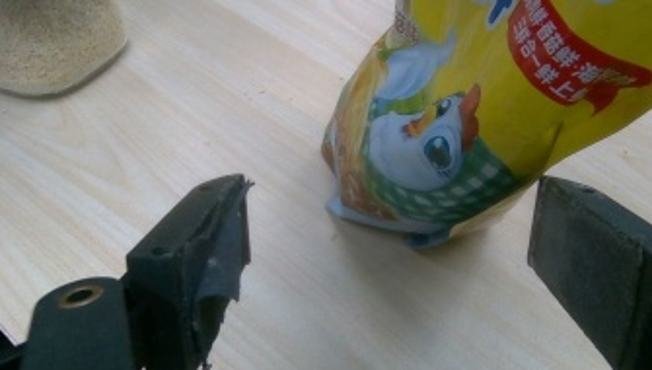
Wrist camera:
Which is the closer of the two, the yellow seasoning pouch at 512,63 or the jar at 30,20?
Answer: the yellow seasoning pouch
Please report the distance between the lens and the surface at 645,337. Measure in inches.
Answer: 2.6 inches
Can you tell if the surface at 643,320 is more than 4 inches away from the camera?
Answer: no
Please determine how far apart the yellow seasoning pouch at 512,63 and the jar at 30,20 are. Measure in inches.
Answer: 8.2 inches
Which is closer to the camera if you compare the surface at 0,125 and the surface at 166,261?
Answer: the surface at 166,261
